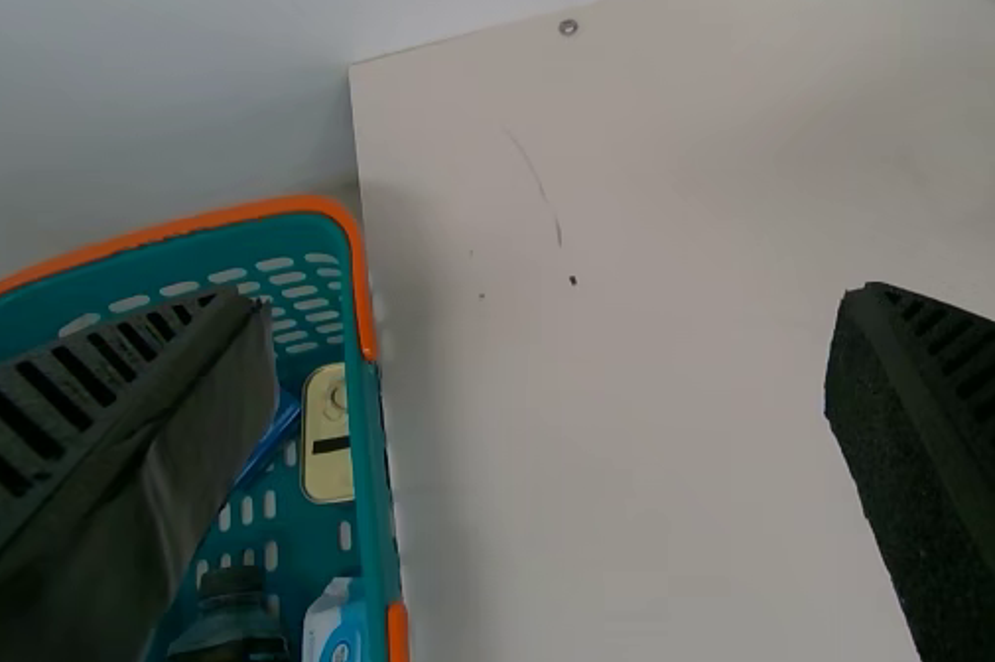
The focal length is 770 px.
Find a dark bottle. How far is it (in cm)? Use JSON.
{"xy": [229, 645], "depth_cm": 47.3}
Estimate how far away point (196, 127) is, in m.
0.59
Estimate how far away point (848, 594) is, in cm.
38.7
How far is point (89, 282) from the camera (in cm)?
48.3
